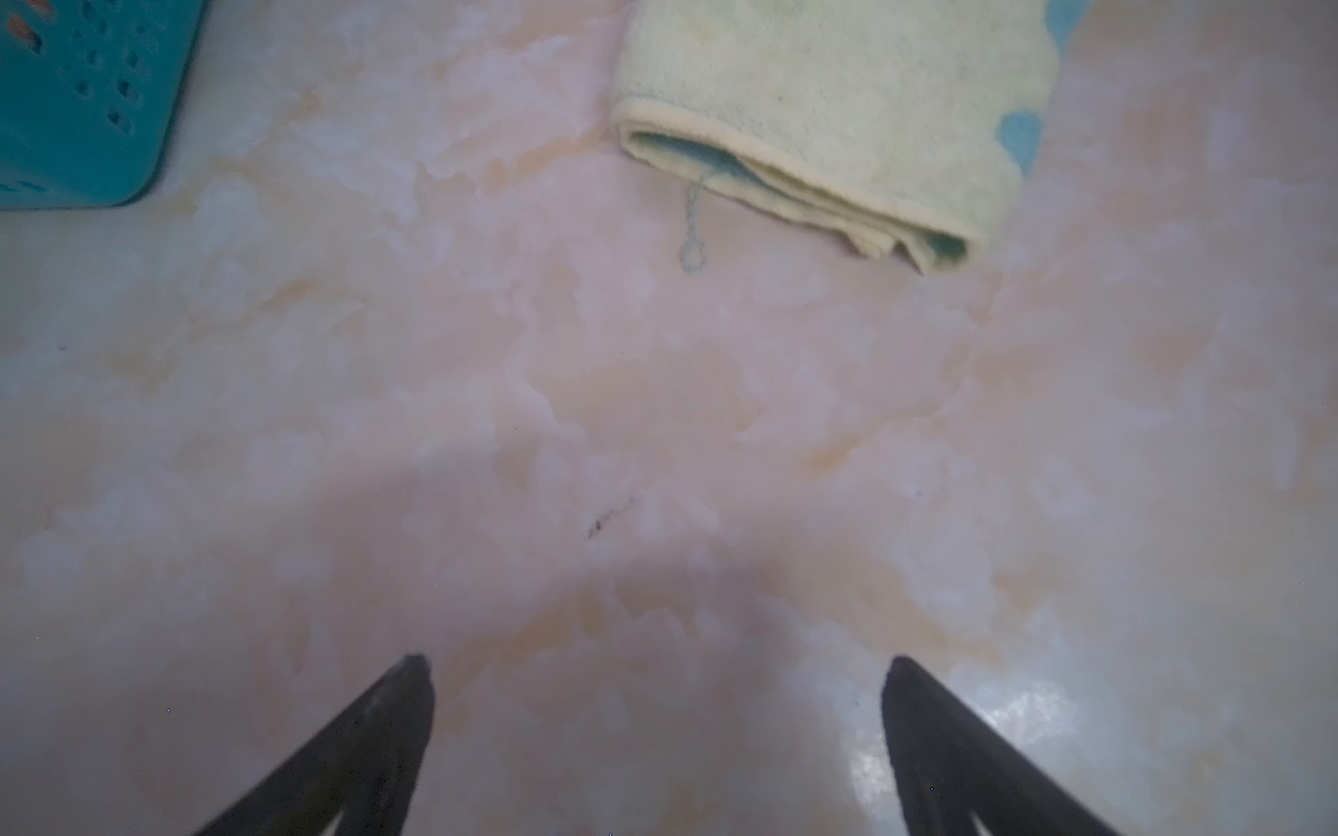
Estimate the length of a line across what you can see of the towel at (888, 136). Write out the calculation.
Real span ≈ 13.0 cm
Opposite edges: (618, 136), (1040, 136)
Apparent span = 1040 − 618 = 422 px
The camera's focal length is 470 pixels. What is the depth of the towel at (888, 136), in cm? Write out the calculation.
Depth = focal length × real span ÷ apparent span = 470 × 13.0 ÷ 422 = 14.5 cm
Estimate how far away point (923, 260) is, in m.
0.145
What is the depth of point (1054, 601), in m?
0.124
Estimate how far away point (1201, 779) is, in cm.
11.4
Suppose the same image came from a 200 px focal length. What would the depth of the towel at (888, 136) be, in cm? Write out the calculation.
Depth = focal length × real span ÷ apparent span = 200 × 13.0 ÷ 422 = 6.2 cm
